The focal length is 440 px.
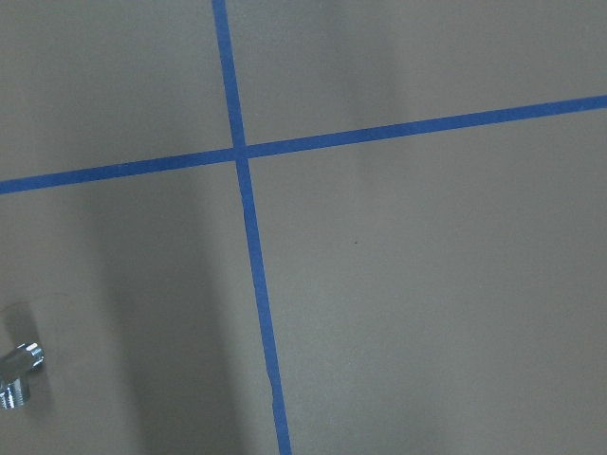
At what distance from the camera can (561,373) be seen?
369mm

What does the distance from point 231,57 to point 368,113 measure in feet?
0.381

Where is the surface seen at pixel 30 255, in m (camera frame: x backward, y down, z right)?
(-0.350, 0.024, -0.219)

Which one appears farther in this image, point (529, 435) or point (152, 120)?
point (529, 435)

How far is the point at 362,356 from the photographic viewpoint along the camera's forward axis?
36.3 centimetres

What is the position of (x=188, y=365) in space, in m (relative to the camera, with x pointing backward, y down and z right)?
(-0.360, 0.115, -0.095)

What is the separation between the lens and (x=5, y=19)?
33.7 centimetres

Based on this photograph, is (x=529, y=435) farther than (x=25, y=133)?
Yes

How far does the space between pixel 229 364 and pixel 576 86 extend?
36.1cm

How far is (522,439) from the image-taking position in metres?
0.372

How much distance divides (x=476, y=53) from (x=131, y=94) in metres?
0.275

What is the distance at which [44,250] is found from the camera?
0.350 m

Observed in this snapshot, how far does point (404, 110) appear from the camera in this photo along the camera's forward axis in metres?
0.350

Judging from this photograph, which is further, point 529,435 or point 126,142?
point 529,435

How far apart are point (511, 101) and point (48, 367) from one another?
0.433m

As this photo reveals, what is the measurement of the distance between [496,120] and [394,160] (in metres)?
0.089

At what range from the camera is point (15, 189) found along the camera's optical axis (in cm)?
34.6

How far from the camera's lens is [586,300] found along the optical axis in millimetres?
365

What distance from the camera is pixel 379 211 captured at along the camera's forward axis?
0.355 m

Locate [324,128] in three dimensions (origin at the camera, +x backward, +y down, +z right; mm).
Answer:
(-350, -78, 17)

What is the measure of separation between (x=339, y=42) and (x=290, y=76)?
0.047m
